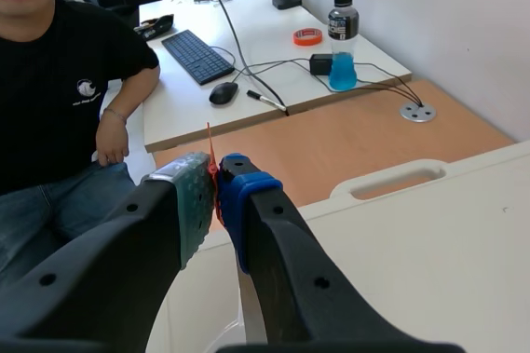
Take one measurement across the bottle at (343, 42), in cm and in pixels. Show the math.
Actual size ≈ 5.4 cm
Endpoints: (332, 42), (355, 42)
Size in the image = 355 - 332 = 23 px
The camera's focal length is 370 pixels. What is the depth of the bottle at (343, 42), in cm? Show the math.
Distance = focal length · actual size / size in the image = 370 · 5.4 / 23 = 86.9 cm
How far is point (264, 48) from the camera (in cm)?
116.6
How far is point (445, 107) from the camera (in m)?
0.817
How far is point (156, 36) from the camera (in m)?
1.374
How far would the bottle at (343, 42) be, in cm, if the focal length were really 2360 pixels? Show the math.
Distance = focal length · actual size / size in the image = 2360 · 5.4 / 23 = 554.1 cm
